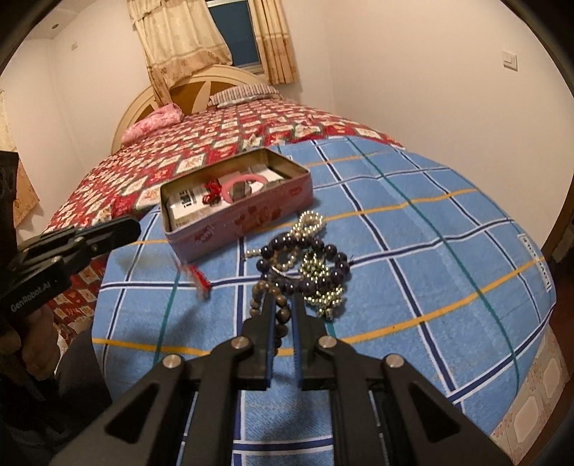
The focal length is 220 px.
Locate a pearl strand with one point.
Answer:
(308, 222)

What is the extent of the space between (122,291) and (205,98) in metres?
2.23

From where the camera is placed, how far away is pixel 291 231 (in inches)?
9.29

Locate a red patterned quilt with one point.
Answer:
[215, 132]

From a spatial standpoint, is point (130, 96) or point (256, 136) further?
point (130, 96)

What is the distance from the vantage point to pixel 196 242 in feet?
0.78

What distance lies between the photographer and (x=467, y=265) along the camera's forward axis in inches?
6.68

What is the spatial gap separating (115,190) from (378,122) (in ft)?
6.16

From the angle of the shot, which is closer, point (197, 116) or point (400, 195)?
point (400, 195)

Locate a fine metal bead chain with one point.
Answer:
(323, 293)

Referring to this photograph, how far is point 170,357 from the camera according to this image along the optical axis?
6.5cm

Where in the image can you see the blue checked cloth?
(430, 233)

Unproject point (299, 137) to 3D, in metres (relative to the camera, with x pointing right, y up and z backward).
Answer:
(0.050, 0.275, -0.513)

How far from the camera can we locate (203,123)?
1.13m

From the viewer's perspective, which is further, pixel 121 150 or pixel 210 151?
pixel 121 150

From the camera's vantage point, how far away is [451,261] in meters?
0.18

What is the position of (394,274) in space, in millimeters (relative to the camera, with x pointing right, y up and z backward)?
(110, -29, -190)

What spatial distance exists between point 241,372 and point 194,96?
239.4 cm

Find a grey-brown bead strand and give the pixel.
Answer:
[282,318]

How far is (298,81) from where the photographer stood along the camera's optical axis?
1886mm

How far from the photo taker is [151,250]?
26.7cm

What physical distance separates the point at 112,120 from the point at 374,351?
2722mm

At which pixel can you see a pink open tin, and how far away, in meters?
[233,229], 0.256 meters
